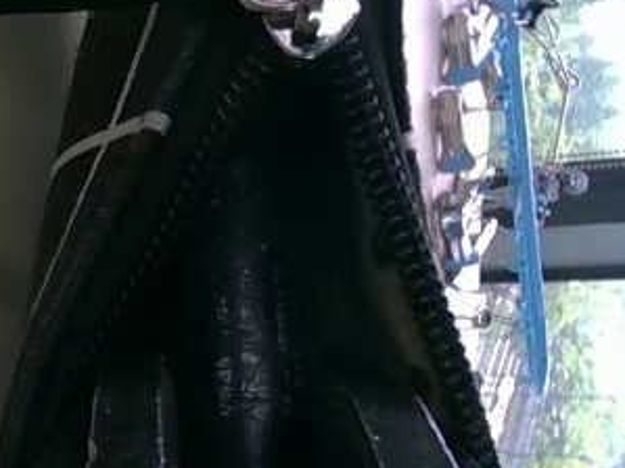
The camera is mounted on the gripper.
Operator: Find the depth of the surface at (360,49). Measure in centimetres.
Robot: 7.9 cm
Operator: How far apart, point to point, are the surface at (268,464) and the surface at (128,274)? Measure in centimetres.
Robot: 2.3 cm
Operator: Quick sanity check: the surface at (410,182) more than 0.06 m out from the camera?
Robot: yes
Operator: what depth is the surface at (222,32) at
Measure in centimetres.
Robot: 7.9 cm
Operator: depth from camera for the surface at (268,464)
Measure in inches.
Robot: 3.1 in
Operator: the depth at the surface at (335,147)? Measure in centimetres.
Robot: 7.9 cm
